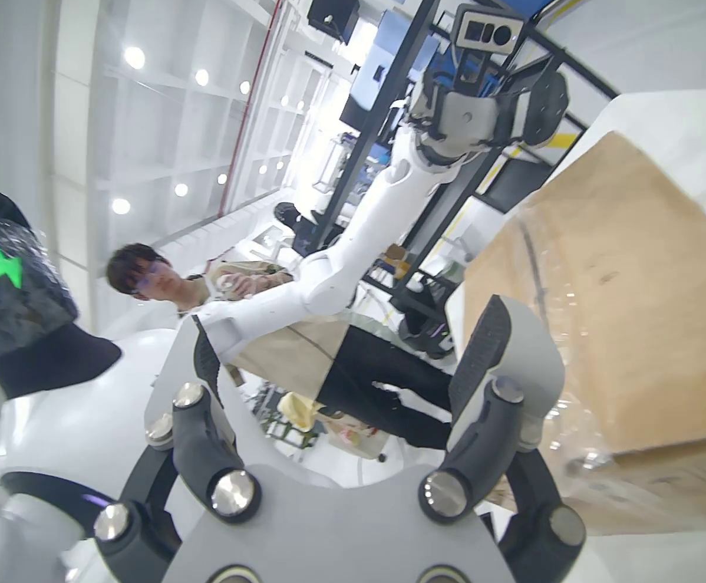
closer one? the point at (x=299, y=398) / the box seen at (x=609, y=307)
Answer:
the box seen at (x=609, y=307)
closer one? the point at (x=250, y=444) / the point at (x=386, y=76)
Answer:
the point at (x=250, y=444)
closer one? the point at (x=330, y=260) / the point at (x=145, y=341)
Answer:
the point at (x=145, y=341)
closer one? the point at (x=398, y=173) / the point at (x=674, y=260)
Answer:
the point at (x=674, y=260)
